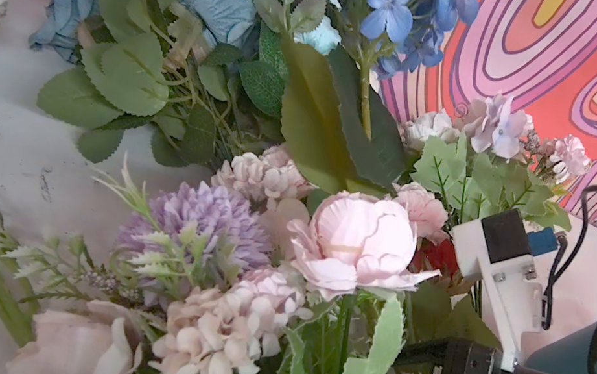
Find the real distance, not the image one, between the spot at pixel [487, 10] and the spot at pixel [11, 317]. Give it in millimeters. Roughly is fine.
489 millimeters.
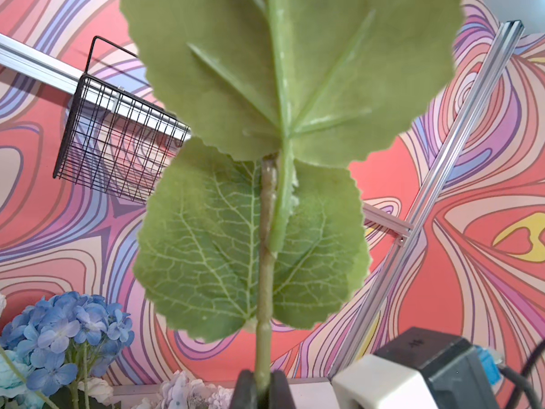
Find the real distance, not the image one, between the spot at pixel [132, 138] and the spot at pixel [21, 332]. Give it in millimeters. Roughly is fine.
278 millimeters.
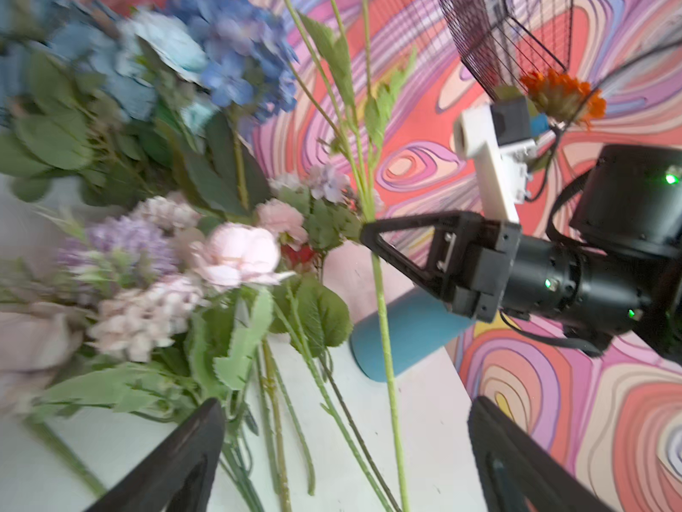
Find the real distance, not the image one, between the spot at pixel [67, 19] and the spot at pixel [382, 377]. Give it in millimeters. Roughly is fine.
487 millimeters.
